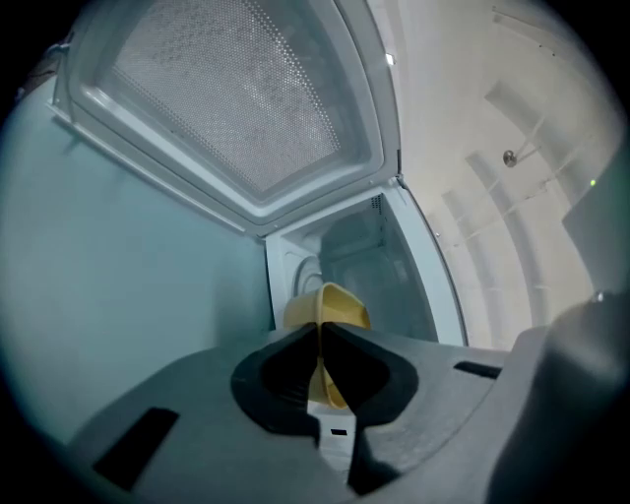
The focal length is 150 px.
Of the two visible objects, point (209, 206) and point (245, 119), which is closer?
point (245, 119)

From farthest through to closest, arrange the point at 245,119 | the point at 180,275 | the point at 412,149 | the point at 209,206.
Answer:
the point at 412,149
the point at 209,206
the point at 180,275
the point at 245,119

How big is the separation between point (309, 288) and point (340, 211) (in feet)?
0.524

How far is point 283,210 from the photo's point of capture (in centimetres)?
19.8

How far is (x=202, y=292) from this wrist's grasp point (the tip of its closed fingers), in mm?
143

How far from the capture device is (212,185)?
0.141 m

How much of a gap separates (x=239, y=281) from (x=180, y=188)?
0.142m

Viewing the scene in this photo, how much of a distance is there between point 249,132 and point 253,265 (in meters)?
0.186

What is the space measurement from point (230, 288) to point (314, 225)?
155 mm

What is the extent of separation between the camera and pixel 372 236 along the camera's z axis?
362mm

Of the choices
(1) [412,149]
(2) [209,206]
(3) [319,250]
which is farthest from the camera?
(1) [412,149]

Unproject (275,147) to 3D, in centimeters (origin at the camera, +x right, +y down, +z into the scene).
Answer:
(-4.0, -10.6, 13.1)

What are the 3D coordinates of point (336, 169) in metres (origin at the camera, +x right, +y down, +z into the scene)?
(0.025, -0.095, 0.161)

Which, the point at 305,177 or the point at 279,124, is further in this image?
the point at 305,177

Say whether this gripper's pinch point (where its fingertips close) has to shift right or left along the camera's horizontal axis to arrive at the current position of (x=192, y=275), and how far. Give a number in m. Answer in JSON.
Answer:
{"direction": "left", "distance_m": 0.147}

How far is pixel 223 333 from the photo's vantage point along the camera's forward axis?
15.2 cm

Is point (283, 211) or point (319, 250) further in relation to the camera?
point (319, 250)

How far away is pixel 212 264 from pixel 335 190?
18.3cm

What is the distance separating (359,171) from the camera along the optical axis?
0.159 m

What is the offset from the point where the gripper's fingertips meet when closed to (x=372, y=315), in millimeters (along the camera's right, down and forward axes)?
(154, 127, 276)

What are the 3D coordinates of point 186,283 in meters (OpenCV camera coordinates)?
(-0.140, 0.035, 0.132)

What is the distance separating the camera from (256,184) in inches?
6.56

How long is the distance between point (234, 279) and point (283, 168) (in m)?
0.158

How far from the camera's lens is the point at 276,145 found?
0.424 ft

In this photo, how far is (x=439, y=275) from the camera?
0.134 metres

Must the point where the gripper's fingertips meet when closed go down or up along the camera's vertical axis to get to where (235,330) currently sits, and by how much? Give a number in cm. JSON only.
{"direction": "down", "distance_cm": 4.9}

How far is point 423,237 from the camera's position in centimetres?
15.1
